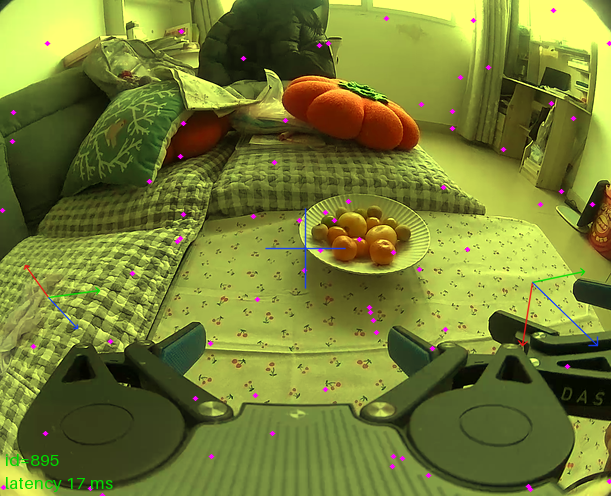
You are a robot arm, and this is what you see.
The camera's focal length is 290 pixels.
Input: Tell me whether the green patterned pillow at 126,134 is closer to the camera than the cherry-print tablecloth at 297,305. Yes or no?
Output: no
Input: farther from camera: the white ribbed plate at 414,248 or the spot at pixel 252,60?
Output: the spot at pixel 252,60
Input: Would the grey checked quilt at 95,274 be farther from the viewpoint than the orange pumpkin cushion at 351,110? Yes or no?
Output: no
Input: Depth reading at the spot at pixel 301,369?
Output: 12.6 inches
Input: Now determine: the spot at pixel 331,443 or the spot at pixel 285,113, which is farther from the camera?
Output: the spot at pixel 285,113
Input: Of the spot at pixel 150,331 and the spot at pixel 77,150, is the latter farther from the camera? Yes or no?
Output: yes
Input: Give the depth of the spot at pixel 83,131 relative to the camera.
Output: 25.2 inches
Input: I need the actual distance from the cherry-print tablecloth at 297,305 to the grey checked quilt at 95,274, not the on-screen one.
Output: 12.4 inches
